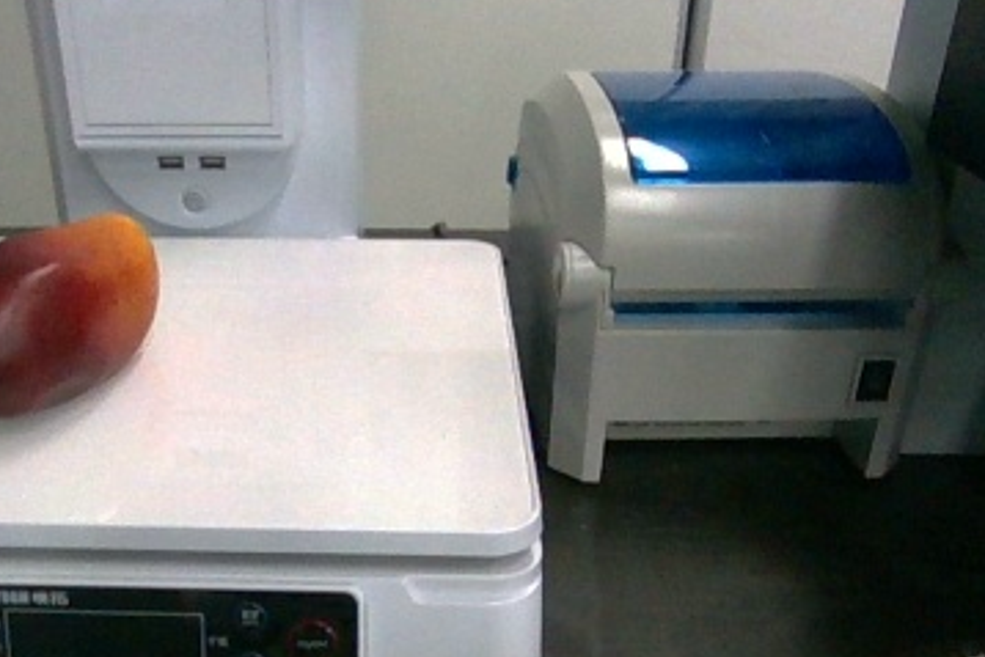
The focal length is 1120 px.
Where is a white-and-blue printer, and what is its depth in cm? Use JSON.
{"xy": [738, 265], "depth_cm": 49.1}
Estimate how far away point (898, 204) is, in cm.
48.4
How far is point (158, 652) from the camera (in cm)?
37.4
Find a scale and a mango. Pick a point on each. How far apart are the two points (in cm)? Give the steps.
Scale: at (271, 419), depth ≈ 42.6 cm
Mango: at (45, 314), depth ≈ 40.2 cm
Gap across the image ≈ 8.7 cm
Depth gap = 42.6 - 40.2 = 2.4 cm
Straight-line distance = √(gap across the image² + depth gap²) = √(8.7² + 2.4²) = 9.0 cm
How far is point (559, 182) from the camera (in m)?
0.523
